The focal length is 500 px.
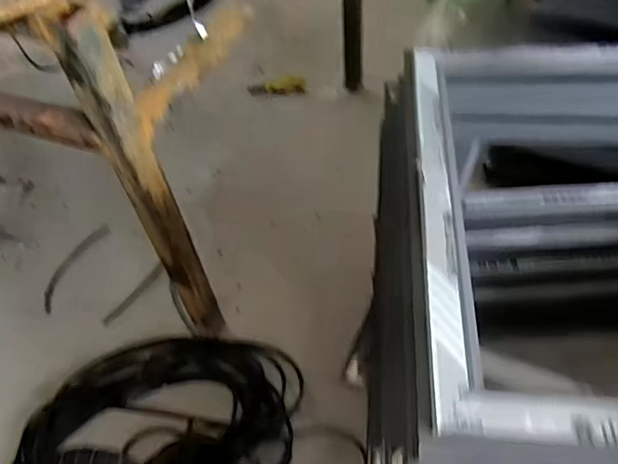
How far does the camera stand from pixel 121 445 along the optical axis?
970 mm

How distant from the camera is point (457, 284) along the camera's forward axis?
41.4 centimetres

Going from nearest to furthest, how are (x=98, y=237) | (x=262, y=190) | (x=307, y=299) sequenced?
1. (x=307, y=299)
2. (x=98, y=237)
3. (x=262, y=190)

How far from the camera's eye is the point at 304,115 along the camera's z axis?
1568 mm

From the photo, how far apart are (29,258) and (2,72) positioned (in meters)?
0.85

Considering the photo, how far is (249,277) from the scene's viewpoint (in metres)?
1.22

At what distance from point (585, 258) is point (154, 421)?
858mm

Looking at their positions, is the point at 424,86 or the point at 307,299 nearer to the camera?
the point at 424,86

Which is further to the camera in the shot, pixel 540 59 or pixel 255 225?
pixel 255 225

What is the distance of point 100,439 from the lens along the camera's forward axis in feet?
3.18

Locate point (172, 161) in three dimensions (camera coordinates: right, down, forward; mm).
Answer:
(-399, -208, 1472)

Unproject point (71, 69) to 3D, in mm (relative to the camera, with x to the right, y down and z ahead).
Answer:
(-280, -191, 591)

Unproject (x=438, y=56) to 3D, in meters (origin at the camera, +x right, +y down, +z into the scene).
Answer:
(0.161, -0.219, 0.625)

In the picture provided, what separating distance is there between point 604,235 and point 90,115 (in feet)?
2.57

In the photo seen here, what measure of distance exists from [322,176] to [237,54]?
62.5 cm

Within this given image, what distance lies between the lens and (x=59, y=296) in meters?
1.18

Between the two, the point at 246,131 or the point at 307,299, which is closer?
the point at 307,299

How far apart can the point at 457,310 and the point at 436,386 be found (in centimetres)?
6.7

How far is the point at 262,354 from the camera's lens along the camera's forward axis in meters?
1.07

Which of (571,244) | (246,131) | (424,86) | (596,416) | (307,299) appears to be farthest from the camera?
(246,131)

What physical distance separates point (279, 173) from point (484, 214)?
760 mm

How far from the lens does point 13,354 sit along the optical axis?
1.11 meters

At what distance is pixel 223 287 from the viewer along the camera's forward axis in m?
1.20
